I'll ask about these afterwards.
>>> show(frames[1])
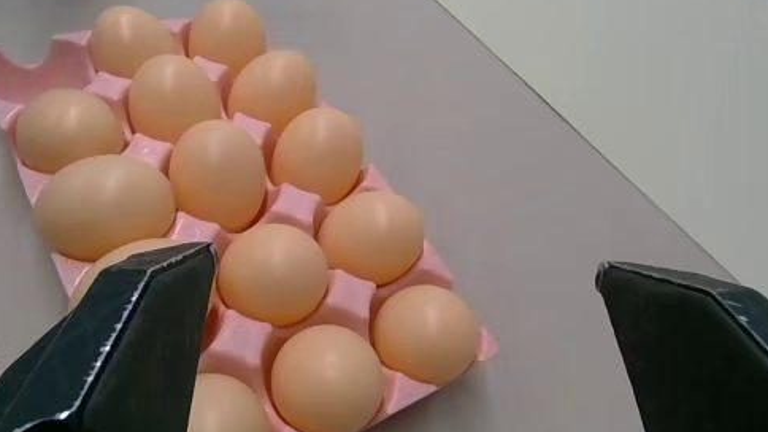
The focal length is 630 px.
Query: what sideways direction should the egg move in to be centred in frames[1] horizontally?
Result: right
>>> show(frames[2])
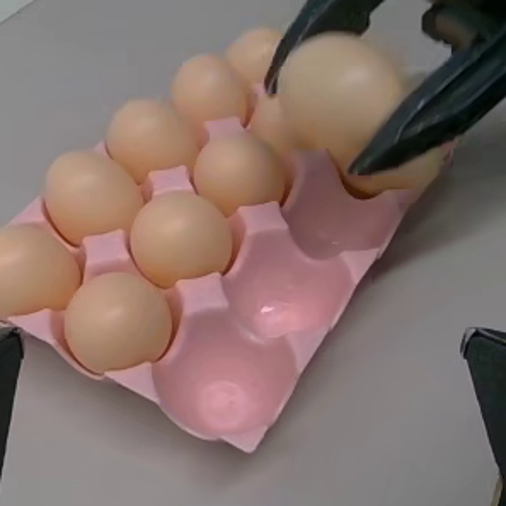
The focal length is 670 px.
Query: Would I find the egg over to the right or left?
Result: left
